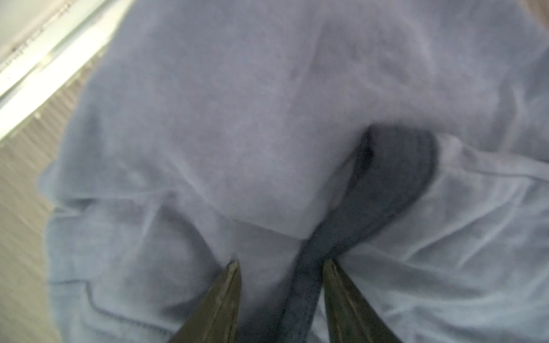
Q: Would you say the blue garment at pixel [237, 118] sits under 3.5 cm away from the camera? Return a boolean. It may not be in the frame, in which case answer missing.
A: False
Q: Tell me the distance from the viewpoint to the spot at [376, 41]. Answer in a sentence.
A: Measured from the camera, the spot at [376, 41] is 8.7 cm away.
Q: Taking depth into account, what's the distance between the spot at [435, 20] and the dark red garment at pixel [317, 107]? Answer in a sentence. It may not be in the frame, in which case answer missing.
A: missing
